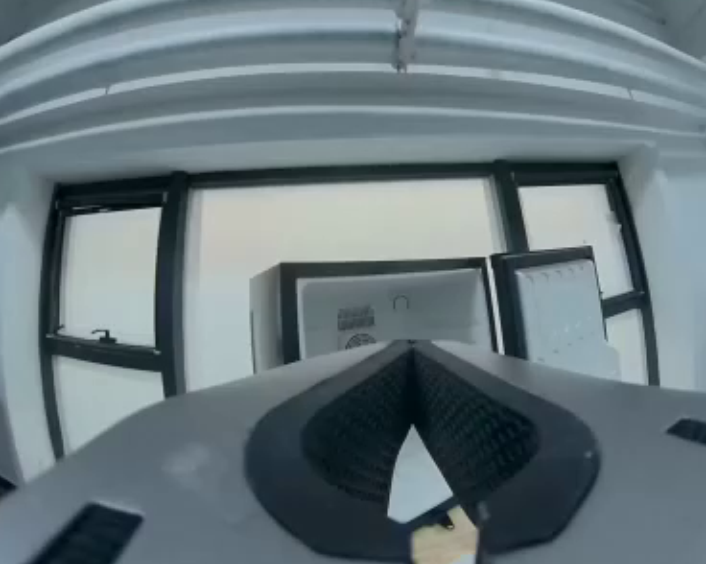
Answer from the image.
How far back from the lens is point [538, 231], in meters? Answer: 1.335 meters.
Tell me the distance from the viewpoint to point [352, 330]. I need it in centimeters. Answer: 65.5 centimeters.
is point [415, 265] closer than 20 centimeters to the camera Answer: No.
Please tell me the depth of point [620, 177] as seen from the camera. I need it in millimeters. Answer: 1293 millimeters.
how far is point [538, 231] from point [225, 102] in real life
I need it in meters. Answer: 1.658 meters.
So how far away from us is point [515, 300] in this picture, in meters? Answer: 0.517 meters.
